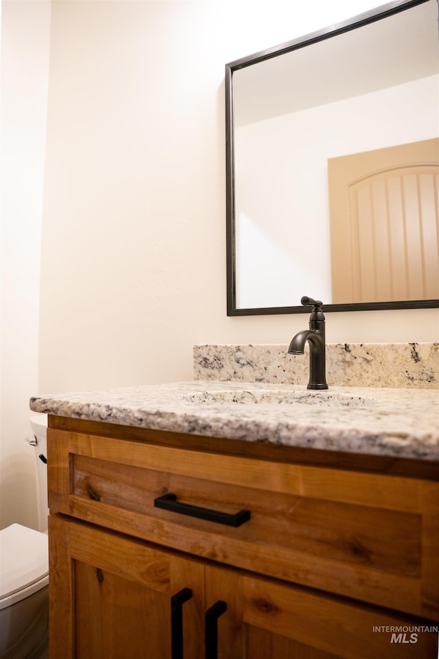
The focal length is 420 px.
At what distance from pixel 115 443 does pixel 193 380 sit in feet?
1.94

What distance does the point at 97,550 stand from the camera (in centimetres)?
75

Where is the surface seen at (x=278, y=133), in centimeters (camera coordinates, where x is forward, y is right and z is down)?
(125, 18, -58)

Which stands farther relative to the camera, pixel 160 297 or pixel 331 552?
pixel 160 297

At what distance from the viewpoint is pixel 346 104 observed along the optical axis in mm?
1156

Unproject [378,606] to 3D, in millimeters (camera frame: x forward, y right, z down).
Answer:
(505, 192, 335)

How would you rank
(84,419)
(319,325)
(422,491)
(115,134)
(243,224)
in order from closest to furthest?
1. (422,491)
2. (84,419)
3. (319,325)
4. (243,224)
5. (115,134)

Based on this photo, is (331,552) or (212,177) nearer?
(331,552)

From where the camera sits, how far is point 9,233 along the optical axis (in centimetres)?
167

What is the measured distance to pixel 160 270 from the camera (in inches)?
57.1

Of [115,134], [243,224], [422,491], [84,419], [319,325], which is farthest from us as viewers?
[115,134]

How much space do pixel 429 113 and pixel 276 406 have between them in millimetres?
851

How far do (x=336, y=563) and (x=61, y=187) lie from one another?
1717mm

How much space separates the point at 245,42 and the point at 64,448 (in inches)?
51.5

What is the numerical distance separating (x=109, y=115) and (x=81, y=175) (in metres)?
0.25

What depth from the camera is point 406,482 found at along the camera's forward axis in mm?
486

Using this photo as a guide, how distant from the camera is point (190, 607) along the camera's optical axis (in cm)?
63

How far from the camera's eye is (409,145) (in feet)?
3.50

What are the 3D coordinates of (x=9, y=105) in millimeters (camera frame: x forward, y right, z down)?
(1666, -838, -893)

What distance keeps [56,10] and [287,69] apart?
1.25 m

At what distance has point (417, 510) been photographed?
48cm

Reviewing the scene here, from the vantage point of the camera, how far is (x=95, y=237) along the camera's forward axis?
5.34ft

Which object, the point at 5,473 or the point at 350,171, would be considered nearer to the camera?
the point at 350,171
